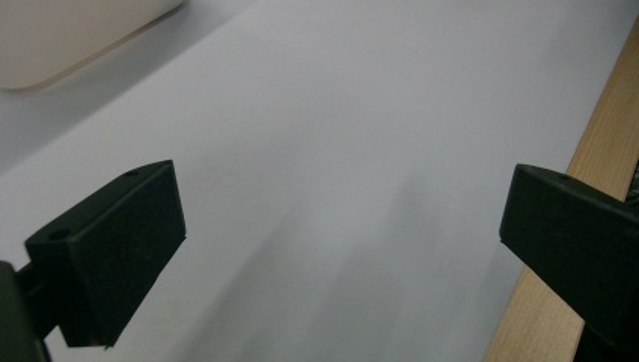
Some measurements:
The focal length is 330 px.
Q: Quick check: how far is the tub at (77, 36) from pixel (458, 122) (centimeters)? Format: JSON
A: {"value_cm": 21.0}
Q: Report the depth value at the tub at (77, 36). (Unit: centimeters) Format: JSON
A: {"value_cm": 17.7}
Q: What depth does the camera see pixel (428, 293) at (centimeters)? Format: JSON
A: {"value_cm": 12.4}
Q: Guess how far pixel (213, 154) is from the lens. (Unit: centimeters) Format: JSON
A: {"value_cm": 15.9}
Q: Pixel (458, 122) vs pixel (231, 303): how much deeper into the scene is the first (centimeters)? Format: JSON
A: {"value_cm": 4.7}
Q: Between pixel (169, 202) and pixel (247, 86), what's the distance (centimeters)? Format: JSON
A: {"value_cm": 11.7}
